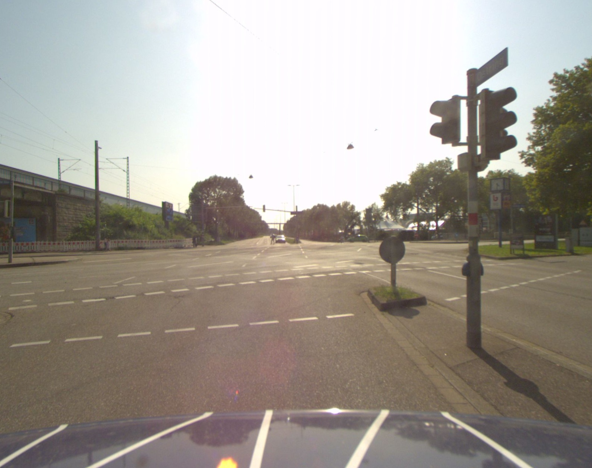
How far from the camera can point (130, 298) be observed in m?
8.65

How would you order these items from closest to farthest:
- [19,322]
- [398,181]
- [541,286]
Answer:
[19,322] → [541,286] → [398,181]

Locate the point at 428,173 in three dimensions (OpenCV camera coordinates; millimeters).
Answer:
(28034, -12871, 76469)

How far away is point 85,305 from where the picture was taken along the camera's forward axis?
787 cm

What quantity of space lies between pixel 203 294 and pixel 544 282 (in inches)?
425

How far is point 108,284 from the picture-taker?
36.0 feet

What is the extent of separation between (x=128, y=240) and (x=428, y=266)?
107 feet

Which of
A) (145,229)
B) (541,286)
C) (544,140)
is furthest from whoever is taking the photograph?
(145,229)

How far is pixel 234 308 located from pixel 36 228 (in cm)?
3491

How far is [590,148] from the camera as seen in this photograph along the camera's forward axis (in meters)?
29.7

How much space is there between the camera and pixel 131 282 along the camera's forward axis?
1137 centimetres

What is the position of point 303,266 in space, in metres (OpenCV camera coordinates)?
(0.23, 1.52, 15.64)

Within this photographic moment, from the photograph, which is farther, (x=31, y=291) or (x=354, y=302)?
(x=31, y=291)

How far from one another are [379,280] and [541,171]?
2941 centimetres

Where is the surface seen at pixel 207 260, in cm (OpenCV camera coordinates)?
(-538, 156, 2001)

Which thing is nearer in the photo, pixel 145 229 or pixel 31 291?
pixel 31 291

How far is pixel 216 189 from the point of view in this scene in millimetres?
62725

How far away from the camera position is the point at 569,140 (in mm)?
29743

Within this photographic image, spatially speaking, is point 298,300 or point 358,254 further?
point 358,254

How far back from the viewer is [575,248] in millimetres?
25202

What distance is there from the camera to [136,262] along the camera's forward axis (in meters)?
18.9

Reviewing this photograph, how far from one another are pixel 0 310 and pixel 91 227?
35.1 m

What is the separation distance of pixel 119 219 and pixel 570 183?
153 feet
